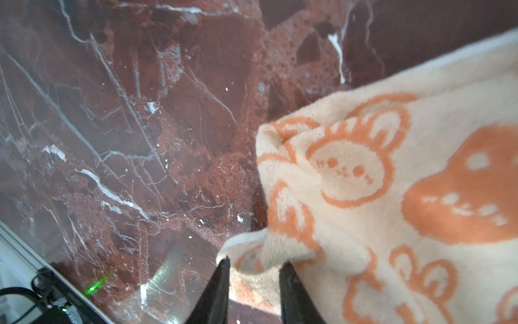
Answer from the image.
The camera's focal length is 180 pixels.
(1) What distance is the peach-orange bunny towel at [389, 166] from the robot's fingertips, in cm?
Solution: 8.9 cm
